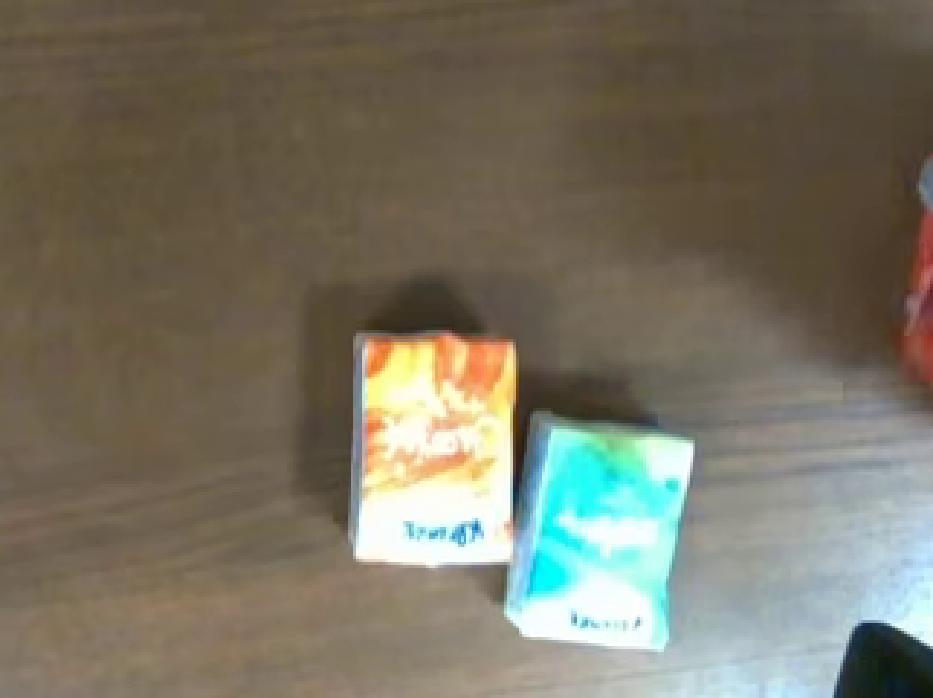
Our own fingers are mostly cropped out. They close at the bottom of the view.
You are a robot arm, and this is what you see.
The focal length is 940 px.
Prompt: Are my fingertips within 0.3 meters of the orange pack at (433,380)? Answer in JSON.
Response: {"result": true}

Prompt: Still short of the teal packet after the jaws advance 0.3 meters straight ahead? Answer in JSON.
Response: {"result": false}

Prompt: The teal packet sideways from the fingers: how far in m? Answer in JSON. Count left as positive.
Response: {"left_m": -0.074}

